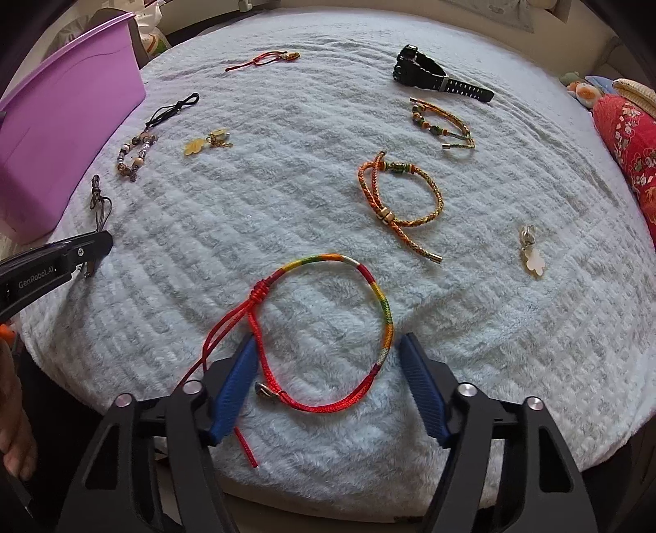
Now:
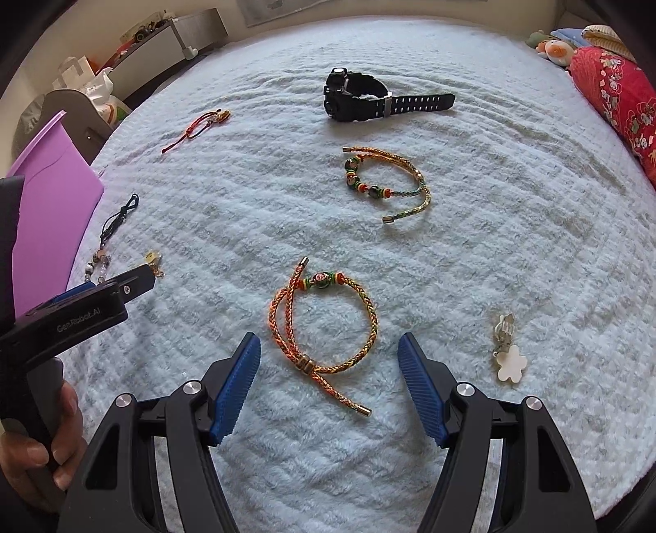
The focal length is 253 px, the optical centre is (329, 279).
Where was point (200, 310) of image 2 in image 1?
[277, 170]
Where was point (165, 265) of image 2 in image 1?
[233, 140]
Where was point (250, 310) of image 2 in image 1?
[334, 172]
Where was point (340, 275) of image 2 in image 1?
[413, 166]
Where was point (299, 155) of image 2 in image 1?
[373, 94]
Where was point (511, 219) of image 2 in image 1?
[529, 178]
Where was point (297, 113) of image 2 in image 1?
[366, 69]
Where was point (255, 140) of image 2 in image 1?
[330, 76]
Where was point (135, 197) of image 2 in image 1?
[196, 95]
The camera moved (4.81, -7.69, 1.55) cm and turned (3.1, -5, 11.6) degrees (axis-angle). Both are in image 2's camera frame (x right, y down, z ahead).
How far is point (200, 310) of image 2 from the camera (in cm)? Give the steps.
Same point in image 1: (277, 170)
Lens distortion: too large to triangulate
Depth ≈ 14.5 cm
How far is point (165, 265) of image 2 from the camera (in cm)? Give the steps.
Same point in image 1: (233, 140)
Lens distortion: too large to triangulate
Depth ≈ 16.9 cm
